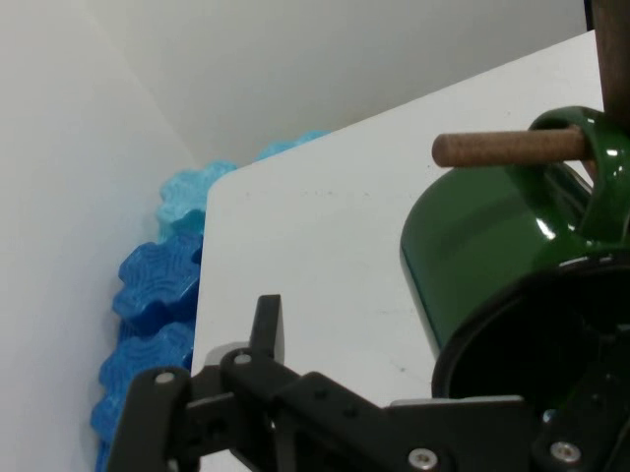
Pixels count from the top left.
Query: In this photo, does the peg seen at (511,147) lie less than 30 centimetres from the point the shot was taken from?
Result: yes
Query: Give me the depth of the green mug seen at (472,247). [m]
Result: I'd say 0.193 metres.
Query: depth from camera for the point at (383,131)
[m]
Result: Roughly 0.696 metres.
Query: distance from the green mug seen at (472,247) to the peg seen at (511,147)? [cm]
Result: I'd say 3.8 centimetres.
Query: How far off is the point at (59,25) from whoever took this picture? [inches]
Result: Depth: 34.9 inches.
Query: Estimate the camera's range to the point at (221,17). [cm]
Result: Estimated at 102.4 centimetres.
